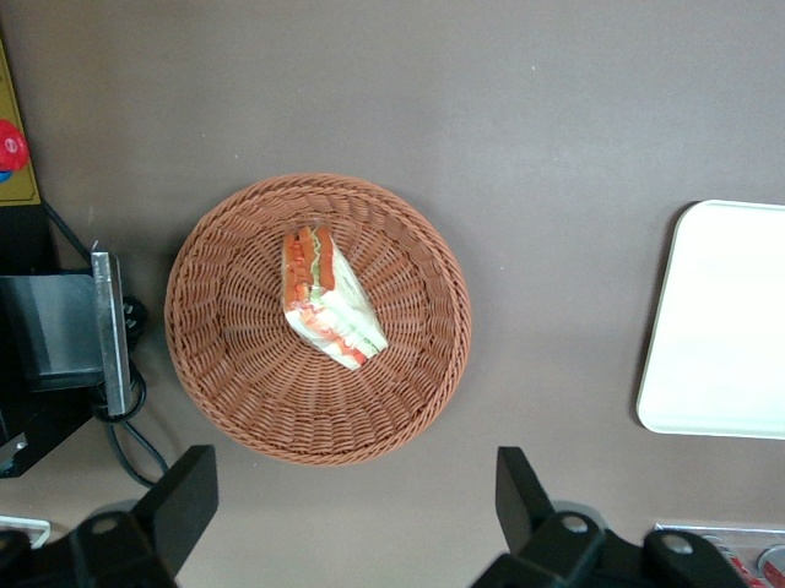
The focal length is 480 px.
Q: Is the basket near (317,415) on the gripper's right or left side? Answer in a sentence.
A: For the basket, it's left.
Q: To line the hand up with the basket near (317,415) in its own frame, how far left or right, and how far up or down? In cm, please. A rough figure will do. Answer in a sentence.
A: Go 7cm left and 13cm down.
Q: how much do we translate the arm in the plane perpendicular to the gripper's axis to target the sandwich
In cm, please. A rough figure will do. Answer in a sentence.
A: Translate 4cm left and 2cm up.
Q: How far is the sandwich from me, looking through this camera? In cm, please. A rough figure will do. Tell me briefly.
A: 37cm, roughly.
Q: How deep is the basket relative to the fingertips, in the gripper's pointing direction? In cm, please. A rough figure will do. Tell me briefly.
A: 34cm.
